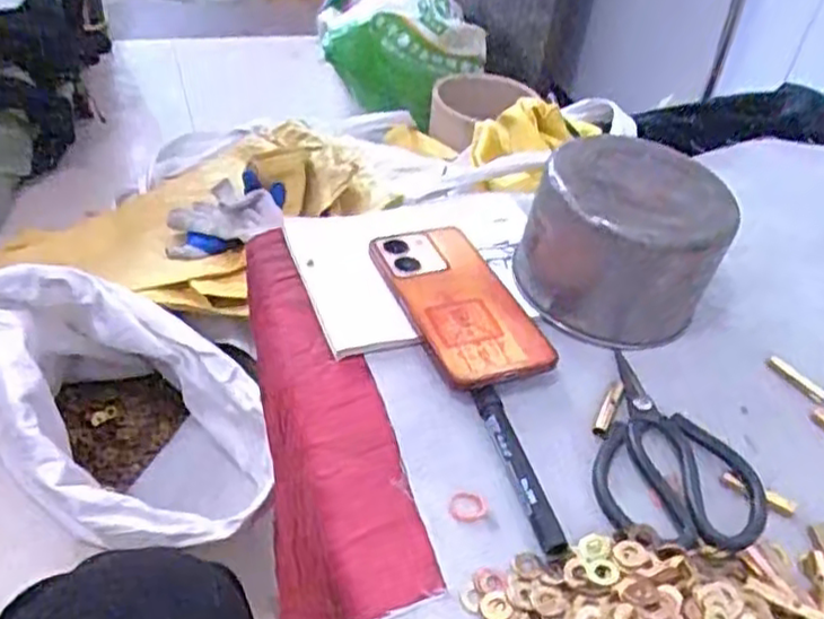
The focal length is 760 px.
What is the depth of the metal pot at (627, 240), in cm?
54.6
